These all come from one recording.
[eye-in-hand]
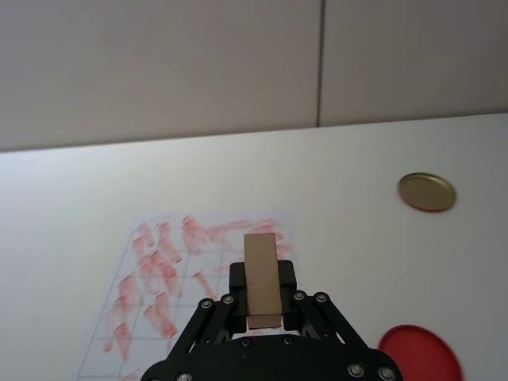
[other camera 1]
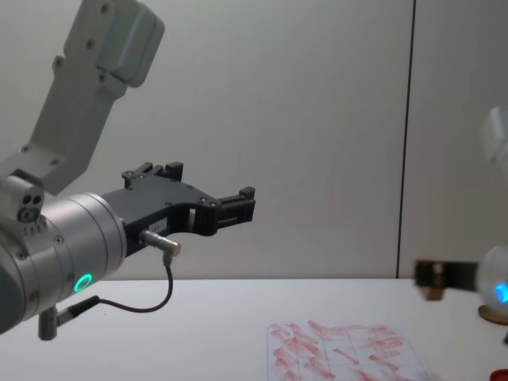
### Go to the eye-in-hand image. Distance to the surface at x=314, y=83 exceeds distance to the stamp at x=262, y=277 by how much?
11.7 in

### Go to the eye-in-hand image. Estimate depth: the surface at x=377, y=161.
17.1 in

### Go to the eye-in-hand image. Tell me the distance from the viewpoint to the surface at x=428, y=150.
17.3 in

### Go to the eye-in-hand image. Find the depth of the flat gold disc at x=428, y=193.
15.1 in

